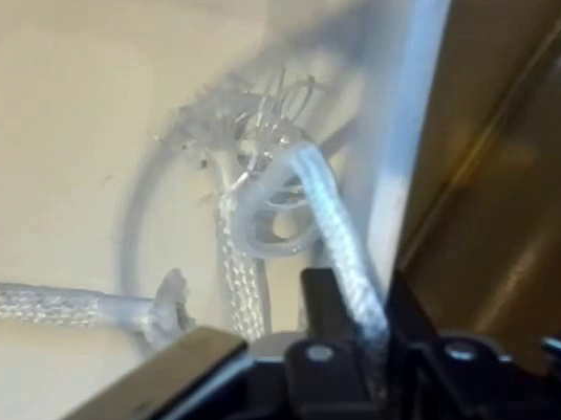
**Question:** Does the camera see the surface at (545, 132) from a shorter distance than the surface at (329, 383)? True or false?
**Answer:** False

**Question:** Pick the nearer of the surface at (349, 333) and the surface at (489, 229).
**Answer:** surface at (349, 333)

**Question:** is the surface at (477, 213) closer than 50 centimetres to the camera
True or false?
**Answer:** True

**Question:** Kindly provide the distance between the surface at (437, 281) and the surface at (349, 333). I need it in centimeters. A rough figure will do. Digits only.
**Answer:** 19

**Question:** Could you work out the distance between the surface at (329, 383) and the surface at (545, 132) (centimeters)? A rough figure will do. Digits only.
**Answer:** 22

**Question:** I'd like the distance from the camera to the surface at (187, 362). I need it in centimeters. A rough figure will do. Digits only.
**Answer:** 12

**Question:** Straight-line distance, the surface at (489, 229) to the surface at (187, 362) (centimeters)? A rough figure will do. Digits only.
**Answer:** 22

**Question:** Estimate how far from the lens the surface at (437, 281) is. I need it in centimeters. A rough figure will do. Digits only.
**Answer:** 32

